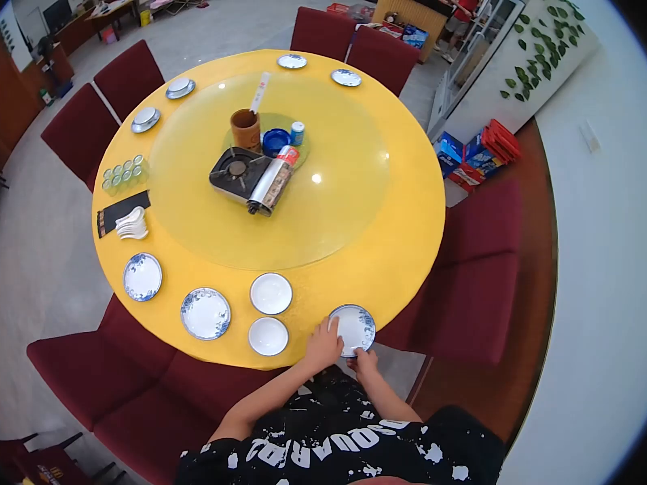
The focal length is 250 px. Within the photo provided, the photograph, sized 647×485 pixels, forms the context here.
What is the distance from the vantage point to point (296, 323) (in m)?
0.723

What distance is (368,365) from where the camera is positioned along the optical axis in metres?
0.615

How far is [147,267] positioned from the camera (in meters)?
0.669

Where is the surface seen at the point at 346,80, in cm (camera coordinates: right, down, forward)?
(12.9, -83.6, 109.1)

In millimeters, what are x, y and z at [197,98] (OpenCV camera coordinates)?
(-598, -694, 944)

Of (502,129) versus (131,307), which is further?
(502,129)

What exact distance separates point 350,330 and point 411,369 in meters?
1.044

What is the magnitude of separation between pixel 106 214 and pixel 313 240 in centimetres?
82.2

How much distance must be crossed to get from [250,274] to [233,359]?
27.2 cm

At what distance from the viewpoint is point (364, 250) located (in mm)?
806

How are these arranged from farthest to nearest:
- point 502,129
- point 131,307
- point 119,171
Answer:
point 502,129, point 119,171, point 131,307

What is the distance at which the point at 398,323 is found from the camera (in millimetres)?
1023

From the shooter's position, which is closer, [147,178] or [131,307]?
[131,307]

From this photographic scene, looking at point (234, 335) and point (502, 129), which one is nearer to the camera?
point (234, 335)

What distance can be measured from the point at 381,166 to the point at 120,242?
98.3 cm

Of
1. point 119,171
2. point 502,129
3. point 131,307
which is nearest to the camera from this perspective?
point 131,307

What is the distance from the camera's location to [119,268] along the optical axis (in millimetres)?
641

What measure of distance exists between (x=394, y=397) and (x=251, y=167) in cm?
76.4

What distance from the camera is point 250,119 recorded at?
71.3 cm

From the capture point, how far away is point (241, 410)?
0.394m

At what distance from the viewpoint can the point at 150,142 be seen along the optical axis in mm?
832

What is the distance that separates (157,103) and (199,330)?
1.090 m

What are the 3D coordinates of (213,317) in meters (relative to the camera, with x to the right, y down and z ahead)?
(-0.329, 0.227, 0.679)
